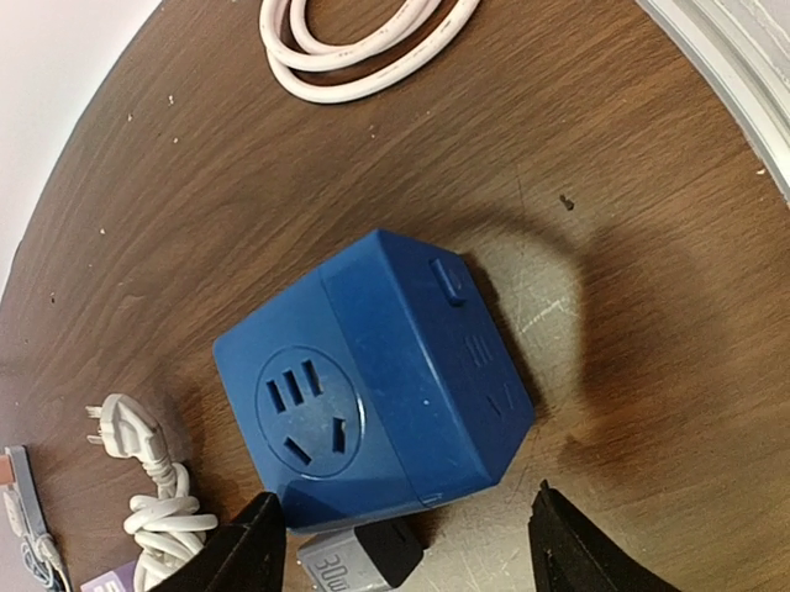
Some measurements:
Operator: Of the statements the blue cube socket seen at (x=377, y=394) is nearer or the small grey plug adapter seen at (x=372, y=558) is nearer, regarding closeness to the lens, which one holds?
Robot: the blue cube socket is nearer
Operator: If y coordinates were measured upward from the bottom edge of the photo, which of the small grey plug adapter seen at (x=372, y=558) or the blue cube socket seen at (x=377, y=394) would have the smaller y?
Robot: the small grey plug adapter
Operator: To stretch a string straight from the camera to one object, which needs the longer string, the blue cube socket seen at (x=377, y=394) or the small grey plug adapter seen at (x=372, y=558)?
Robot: the small grey plug adapter
